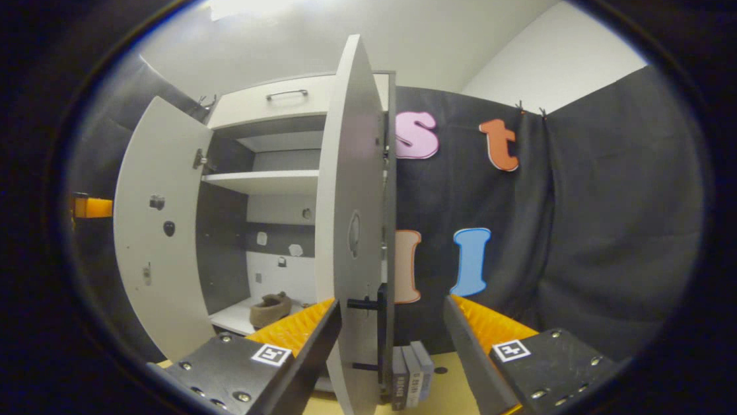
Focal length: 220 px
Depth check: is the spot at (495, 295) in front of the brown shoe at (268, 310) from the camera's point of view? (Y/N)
N

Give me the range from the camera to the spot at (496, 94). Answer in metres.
1.341 metres

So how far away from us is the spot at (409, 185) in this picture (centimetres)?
70.1 centimetres

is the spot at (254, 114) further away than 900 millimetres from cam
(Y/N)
N

